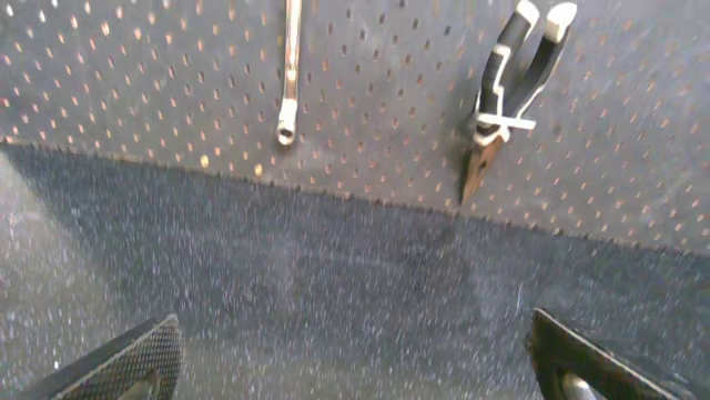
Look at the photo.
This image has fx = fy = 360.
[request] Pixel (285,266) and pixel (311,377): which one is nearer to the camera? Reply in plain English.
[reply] Going with pixel (311,377).
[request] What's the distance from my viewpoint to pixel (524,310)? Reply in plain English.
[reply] It's about 266 millimetres away.
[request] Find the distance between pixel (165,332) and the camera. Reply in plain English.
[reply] Roughly 93 millimetres from the viewpoint.
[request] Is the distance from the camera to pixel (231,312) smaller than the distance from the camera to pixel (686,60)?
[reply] yep
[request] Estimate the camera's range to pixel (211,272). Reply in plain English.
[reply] 257 millimetres, roughly.
